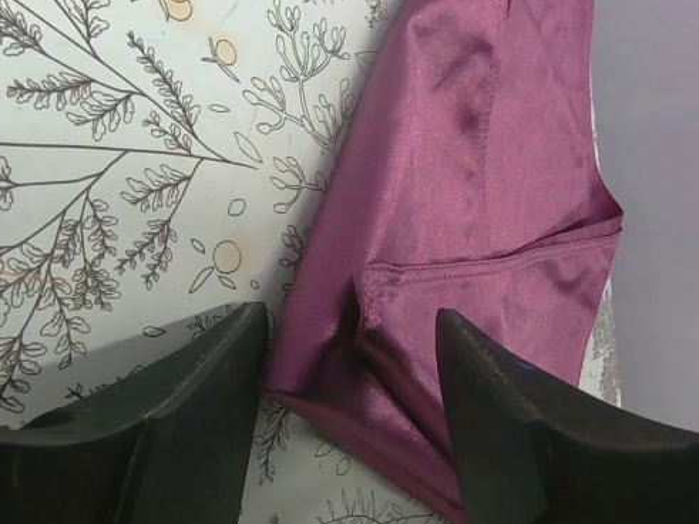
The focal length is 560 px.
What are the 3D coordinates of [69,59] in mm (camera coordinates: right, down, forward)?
(-59, -43, 117)

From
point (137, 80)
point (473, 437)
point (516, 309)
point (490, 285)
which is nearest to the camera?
point (473, 437)

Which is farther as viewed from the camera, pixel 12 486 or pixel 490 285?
pixel 490 285

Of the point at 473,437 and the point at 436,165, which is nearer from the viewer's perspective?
the point at 473,437

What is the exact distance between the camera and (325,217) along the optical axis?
16.3 centimetres

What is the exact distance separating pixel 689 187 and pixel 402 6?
0.313m

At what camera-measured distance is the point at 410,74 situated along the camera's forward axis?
0.639ft

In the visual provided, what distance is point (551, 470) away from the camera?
6.2 centimetres

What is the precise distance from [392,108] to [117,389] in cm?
12.9

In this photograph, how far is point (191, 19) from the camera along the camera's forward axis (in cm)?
14.0

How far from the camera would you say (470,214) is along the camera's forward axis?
244 mm

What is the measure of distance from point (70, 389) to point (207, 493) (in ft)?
0.140

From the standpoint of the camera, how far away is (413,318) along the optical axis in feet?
0.655

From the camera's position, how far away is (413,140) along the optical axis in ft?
0.631

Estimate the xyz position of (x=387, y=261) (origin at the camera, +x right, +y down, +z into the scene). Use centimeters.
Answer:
(1.2, 0.0, 18.1)

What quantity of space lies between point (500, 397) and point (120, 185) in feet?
0.305

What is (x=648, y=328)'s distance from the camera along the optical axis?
1.452ft

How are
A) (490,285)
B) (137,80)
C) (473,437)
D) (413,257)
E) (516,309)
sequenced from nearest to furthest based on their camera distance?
(473,437) → (137,80) → (413,257) → (490,285) → (516,309)

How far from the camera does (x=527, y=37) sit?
0.979 feet

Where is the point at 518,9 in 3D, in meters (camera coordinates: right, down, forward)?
(0.089, -0.133, 0.290)

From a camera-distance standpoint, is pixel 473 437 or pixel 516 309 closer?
pixel 473 437

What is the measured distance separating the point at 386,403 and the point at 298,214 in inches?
2.40

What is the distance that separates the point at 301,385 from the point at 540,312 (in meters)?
0.199
